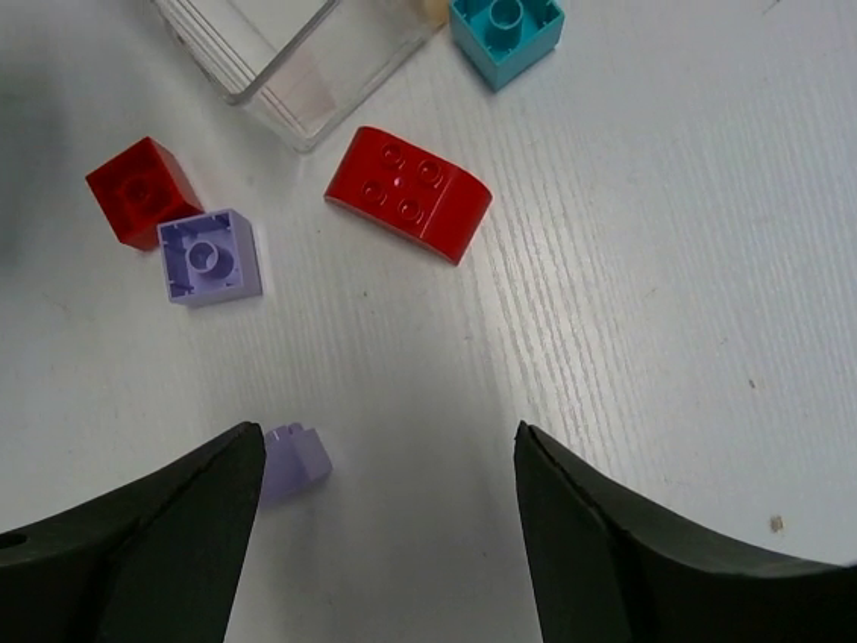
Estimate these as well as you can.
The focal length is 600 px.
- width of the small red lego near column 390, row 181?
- 0.03 meters
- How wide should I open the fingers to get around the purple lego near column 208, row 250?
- 0.04 meters
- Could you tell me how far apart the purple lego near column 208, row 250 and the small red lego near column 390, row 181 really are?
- 0.08 meters
